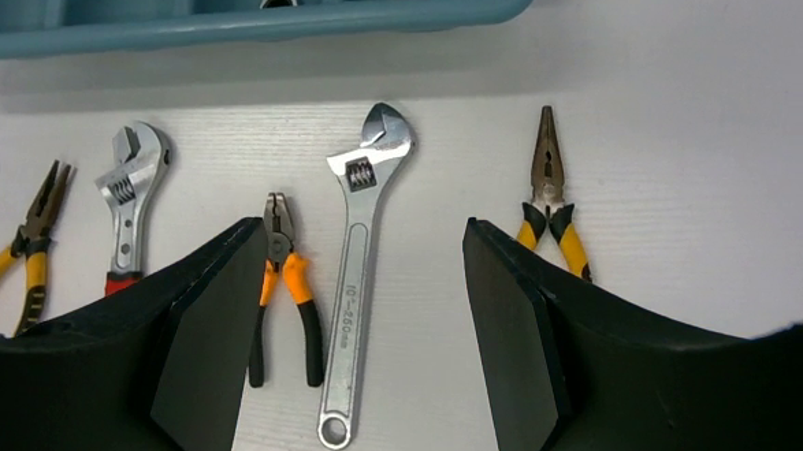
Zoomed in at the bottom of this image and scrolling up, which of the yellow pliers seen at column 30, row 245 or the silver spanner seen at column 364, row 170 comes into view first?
the yellow pliers
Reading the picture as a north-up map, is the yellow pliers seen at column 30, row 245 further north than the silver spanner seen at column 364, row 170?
no
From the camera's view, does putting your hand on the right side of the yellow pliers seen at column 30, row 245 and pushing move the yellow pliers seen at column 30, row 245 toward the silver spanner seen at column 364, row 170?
no
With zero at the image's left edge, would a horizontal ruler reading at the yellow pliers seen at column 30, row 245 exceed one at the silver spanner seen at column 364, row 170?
no
